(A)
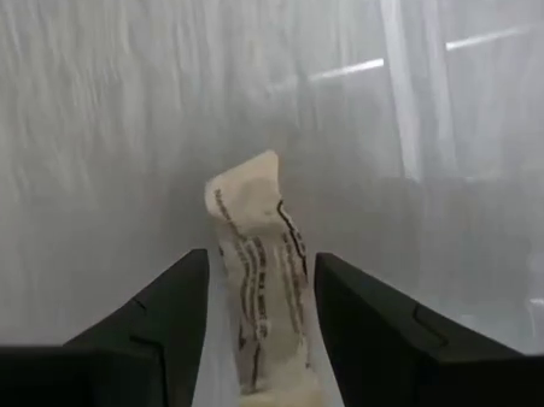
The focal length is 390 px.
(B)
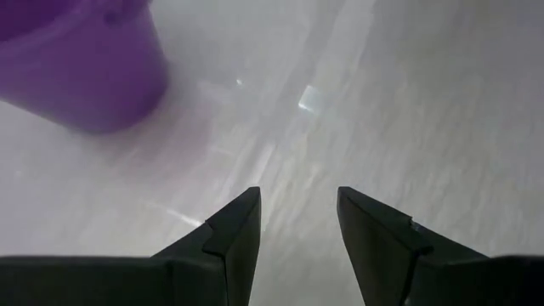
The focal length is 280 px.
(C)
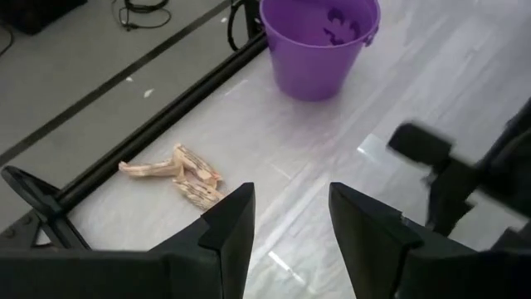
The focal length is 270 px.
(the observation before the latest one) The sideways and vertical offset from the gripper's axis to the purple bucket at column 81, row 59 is 11.6 centimeters to the left and 5.4 centimeters up.
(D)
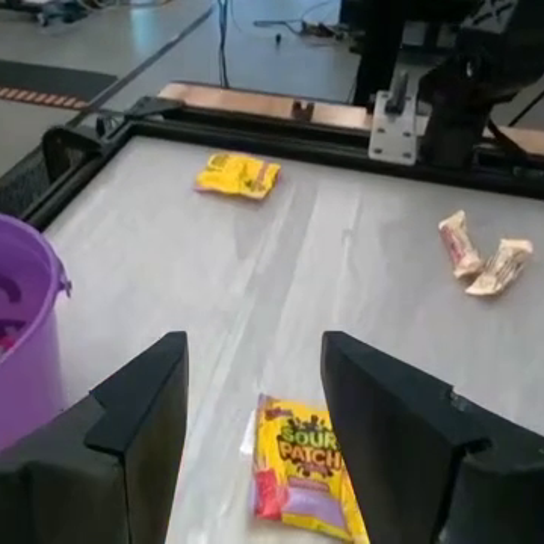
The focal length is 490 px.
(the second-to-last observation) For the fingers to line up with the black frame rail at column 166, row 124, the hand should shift 15.8 centimeters to the left.
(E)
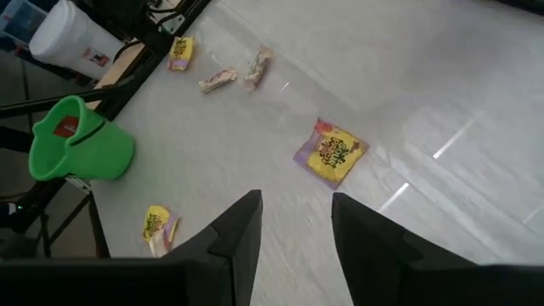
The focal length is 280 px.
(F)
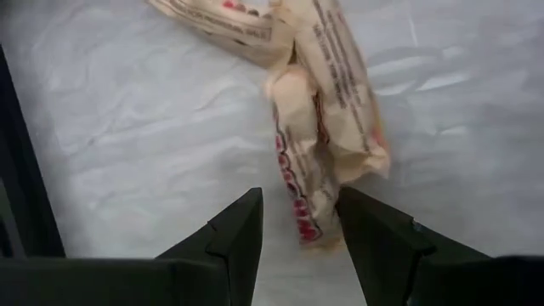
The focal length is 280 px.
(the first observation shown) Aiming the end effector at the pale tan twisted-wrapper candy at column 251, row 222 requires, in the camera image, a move up.
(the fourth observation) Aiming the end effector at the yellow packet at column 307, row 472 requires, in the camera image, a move down.
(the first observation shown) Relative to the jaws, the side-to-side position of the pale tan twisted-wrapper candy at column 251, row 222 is 0.5 centimeters to the left.
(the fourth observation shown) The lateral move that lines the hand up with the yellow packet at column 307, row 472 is 4.3 centimeters to the right.
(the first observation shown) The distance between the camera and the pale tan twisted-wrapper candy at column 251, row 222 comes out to 10.7 centimeters.
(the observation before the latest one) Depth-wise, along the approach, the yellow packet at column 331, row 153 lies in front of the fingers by 25.8 centimeters.
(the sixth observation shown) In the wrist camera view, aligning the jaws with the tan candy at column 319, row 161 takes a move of 0.7 centimeters to the right and 1.7 centimeters up.
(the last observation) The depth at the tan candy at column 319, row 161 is 10.7 centimeters.
